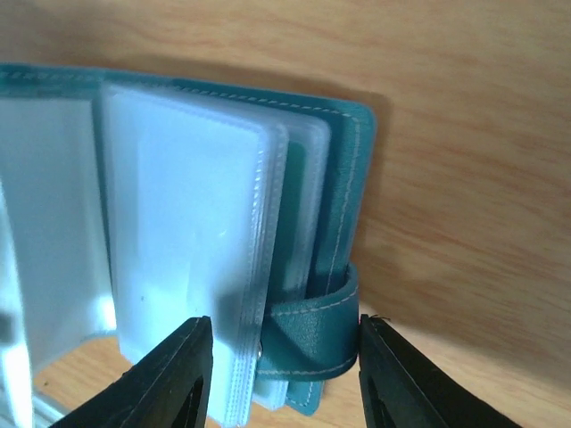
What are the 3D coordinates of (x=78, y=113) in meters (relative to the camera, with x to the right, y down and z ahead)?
(-0.058, -0.028, 0.098)

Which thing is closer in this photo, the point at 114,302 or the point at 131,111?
the point at 131,111

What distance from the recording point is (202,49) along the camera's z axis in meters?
0.096

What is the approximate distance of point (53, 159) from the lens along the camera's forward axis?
0.096 meters

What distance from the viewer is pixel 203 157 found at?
0.273 feet

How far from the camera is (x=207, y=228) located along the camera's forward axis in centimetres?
8.9

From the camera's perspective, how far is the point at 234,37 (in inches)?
3.60

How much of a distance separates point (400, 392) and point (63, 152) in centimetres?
10.3

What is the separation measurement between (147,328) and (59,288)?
0.029m

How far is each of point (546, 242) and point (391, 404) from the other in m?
0.052

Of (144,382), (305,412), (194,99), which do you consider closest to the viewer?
(144,382)

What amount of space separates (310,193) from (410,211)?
0.028 m

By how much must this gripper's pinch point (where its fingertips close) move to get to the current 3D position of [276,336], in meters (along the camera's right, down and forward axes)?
(-0.002, -0.001, -0.005)

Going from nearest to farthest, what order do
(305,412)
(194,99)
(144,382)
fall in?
1. (144,382)
2. (194,99)
3. (305,412)

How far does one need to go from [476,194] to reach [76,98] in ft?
0.356

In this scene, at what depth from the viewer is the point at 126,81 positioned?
99mm

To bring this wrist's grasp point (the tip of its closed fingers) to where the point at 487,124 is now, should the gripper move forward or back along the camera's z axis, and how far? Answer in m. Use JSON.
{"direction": "back", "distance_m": 0.018}

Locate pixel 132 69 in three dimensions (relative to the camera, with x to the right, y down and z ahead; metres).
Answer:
(-0.046, -0.043, 0.106)

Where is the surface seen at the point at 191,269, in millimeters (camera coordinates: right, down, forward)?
(-25, 16, 96)

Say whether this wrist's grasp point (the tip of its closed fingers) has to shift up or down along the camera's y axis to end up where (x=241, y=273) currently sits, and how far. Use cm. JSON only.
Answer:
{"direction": "up", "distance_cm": 1.9}

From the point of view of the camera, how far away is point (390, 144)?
8.6 cm

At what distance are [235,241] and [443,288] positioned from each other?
0.187ft

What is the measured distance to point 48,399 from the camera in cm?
19.7

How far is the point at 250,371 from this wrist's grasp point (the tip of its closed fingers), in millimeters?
14

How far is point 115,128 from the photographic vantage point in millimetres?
96

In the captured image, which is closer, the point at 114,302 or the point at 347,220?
the point at 347,220
